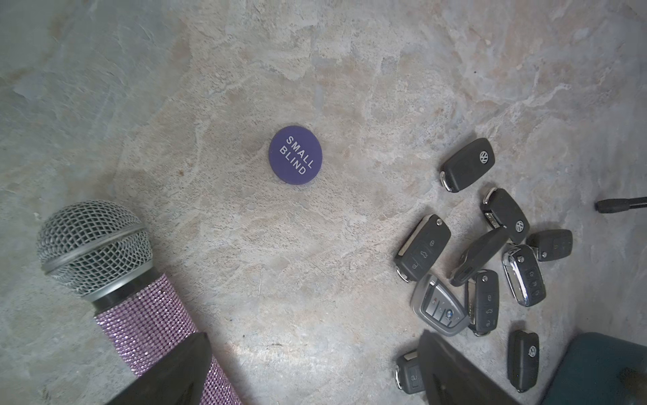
Sweeping a ruler's edge top-to-bottom across the picture, which object does it meet first, the purple rhinestone-covered cylinder at x=149, y=322 or the microphone at x=95, y=252?
(a) the purple rhinestone-covered cylinder
(b) the microphone

b

A tool is carried from the purple rhinestone-covered cylinder at x=149, y=322 straight over to the purple disc at x=295, y=148. Does it head right or left in the picture?
(a) right
(b) left

a

To bring the microphone at x=95, y=252 horizontally closer to the purple disc at x=295, y=148, is moving it rightward in the image the wrong way?
(a) no
(b) yes

a

Moving straight at a fixed speed, which of the purple disc at x=295, y=148 or the microphone at x=95, y=252 would take the camera fewer seconds to touch?
(a) the microphone
(b) the purple disc

a

If the arm reached for the image centre instead of the microphone at x=95, y=252, which way would it need to shift to reach the microphone at x=95, y=252, left or right?
(a) right
(b) left

b

